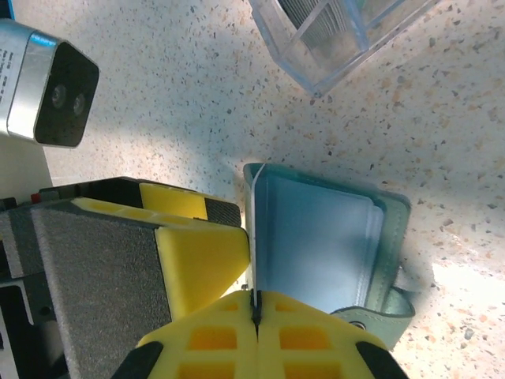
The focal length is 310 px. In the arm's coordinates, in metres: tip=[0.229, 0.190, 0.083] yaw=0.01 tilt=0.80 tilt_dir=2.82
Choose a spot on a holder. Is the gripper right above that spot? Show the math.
Holder: pixel (316, 237)
Going straight down, the gripper lands at: (365, 242)
Offset right in the image ≈ -0.025 m
Offset up in the image ≈ -0.004 m
Image right, in the arm's axes = (cos(yaw), sin(yaw)) = (cos(0.01), sin(0.01)) = (1.000, 0.010)
Image up, in the arm's axes = (-sin(yaw), cos(yaw)) = (-0.010, 1.000)
Move = offset right * image right + offset up * image up = -0.025 * (1.000, 0.010) + (-0.004) * (-0.010, 1.000) = (-0.025, -0.004) m
Goal = tip + move = (0.229, 0.190) + (-0.025, -0.004) = (0.204, 0.186) m
Length of the move = sqrt((-0.025)^2 + (-0.004)^2) = 0.025 m
Lined up (within 0.02 m)? 0.025 >= 0.02, so no
